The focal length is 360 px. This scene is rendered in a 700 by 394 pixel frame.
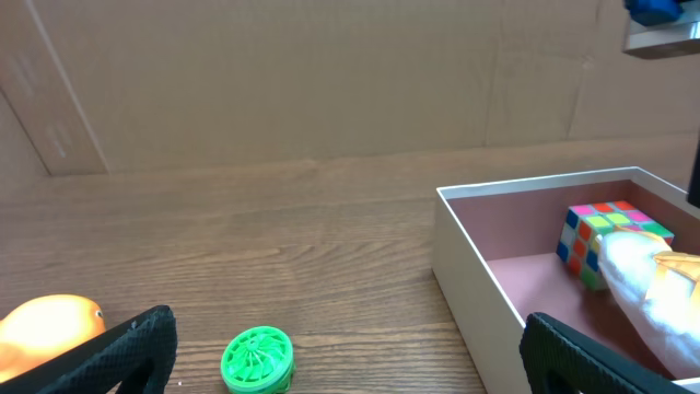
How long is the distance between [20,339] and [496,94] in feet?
2.033

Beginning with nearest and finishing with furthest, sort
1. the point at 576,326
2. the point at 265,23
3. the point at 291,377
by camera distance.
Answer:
the point at 291,377
the point at 576,326
the point at 265,23

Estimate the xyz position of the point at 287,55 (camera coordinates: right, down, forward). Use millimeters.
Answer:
(-94, -210, 520)

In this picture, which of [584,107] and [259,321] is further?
[584,107]

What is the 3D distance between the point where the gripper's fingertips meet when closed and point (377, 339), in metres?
0.208

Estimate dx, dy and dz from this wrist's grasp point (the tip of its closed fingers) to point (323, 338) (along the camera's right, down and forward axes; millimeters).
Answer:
(-22, 81, 195)

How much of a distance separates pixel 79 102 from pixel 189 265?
1.208 ft

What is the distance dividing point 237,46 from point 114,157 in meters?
0.288

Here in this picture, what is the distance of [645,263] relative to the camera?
23.1 cm

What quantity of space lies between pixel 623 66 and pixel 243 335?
25.87 inches

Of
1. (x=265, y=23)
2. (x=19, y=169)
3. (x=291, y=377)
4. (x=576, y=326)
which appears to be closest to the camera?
(x=291, y=377)

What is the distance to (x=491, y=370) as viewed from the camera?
0.228m

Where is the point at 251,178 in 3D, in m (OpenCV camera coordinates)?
(-0.156, -0.030, 0.553)

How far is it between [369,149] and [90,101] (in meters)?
0.442

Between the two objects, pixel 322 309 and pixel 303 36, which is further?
pixel 303 36

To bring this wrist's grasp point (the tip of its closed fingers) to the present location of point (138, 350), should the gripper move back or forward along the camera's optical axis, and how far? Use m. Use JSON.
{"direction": "back", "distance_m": 0.017}

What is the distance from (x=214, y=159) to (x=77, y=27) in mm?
254

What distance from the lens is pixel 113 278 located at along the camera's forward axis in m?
0.369

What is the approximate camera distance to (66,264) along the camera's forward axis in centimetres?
39.5

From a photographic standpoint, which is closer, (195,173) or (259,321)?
(259,321)

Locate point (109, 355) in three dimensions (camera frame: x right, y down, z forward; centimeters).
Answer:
(-4.8, 3.1, 6.9)

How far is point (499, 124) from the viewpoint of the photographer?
0.588 m

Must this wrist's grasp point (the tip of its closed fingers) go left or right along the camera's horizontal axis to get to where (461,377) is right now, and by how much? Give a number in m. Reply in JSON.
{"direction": "right", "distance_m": 0.080}

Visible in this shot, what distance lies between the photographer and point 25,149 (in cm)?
57.4

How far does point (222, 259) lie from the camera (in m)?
0.385

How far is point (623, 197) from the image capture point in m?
0.327

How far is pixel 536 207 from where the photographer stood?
1.064 feet
